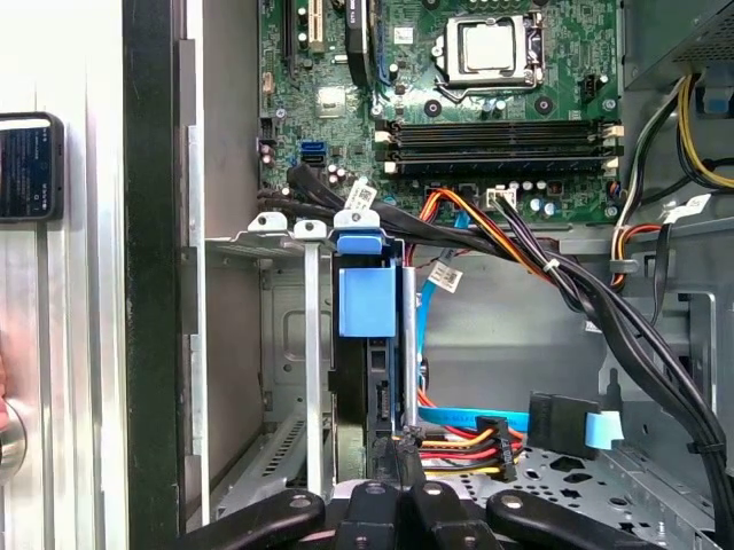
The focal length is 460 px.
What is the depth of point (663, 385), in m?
0.20
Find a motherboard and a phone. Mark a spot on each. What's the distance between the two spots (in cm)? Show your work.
Motherboard: pixel (485, 100), depth ≈ 30.7 cm
Phone: pixel (31, 136), depth ≈ 32.9 cm
Offset across the image ≈ 32.7 cm
Depth offset = 32.9 - 30.7 = 2.2 cm
Straight-line distance = √(offset across the image² + depth offset²) = √(32.7² + 2.2²) = 32.8 cm
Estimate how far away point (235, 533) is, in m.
0.10
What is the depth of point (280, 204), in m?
0.27
